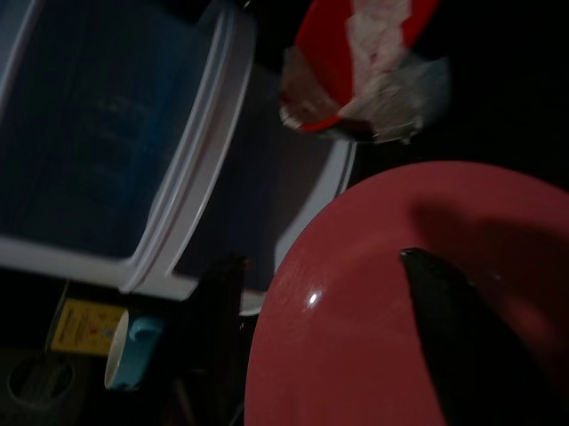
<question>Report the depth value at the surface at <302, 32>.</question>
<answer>24.5 cm</answer>
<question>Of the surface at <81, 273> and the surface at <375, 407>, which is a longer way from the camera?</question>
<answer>the surface at <81, 273></answer>
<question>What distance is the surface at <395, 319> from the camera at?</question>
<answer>18.4 cm</answer>
